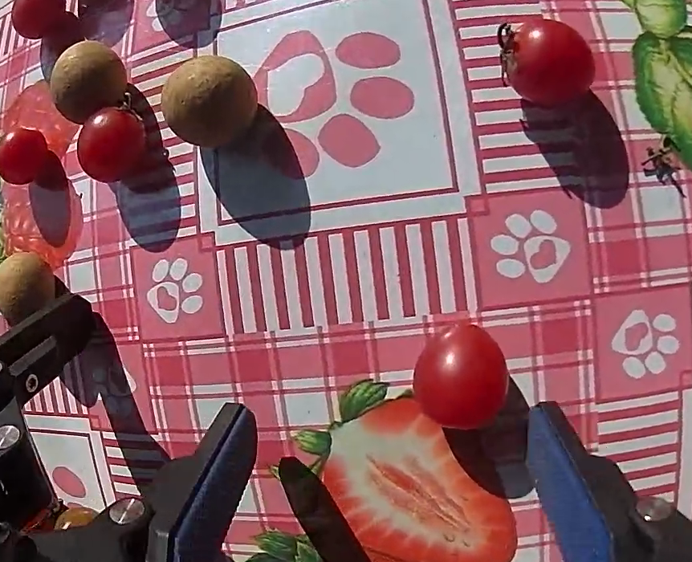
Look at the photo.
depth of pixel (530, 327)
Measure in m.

0.121 metres from the camera.

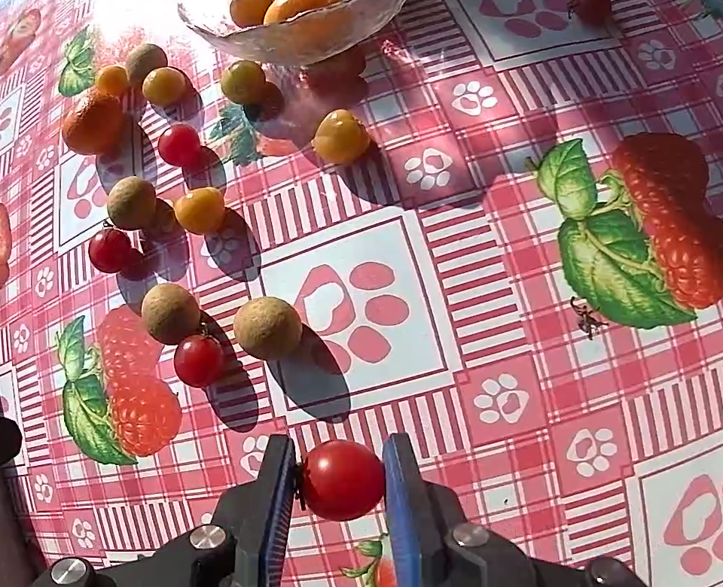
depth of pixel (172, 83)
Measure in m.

0.221 metres from the camera.

